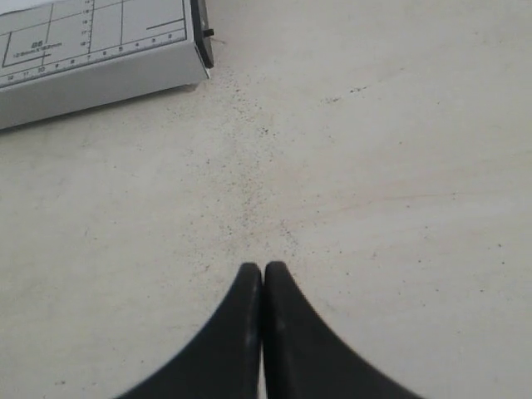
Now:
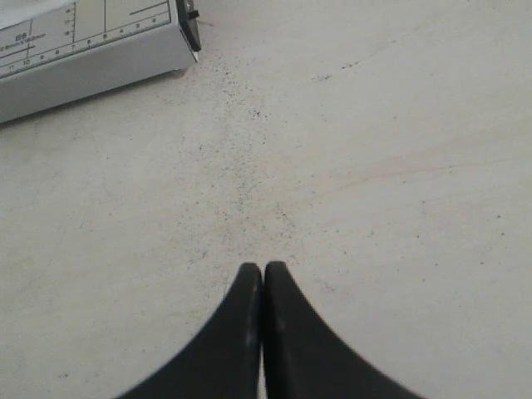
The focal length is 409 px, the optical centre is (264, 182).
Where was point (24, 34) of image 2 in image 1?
[40, 42]
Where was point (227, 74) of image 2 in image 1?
[237, 91]
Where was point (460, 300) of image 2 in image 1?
[460, 326]
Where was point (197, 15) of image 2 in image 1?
[212, 33]
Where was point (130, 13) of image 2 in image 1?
[147, 28]
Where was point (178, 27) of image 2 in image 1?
[193, 43]
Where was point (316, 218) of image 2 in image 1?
[319, 237]
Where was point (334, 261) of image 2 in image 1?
[336, 281]
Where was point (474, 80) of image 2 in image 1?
[478, 110]
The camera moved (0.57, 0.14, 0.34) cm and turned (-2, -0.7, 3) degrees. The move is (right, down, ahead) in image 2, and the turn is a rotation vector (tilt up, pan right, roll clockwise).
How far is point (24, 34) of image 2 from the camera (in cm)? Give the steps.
In image 1: (40, 42)
Lens distortion: small
Without the rotation = (40, 42) rotated by (2, 0.7, -3) degrees = (36, 39)
Parallax in x = 36 - 24 = 12 px
Pixels from centre = 36 - 264 = -228 px
Depth = (focal length * move right - pixels from centre * move ahead) / parallax = (409 * 0.57 - (-228) * 0.34) / 12 = (233.13 - (-77.52)) / 12 = 310.65 / 12 = 25.9 cm
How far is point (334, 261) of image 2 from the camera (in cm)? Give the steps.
In image 1: (336, 281)
Lens distortion: small
Without the rotation = (336, 281) rotated by (2, 0.7, -3) degrees = (345, 262)
Parallax in x = 345 - 334 = 11 px
Pixels from centre = 345 - 264 = 81 px
Depth = (focal length * move right - pixels from centre * move ahead) / parallax = (409 * 0.57 - 81 * 0.34) / 11 = (233.13 - 27.54) / 11 = 205.59 / 11 = 18.7 cm
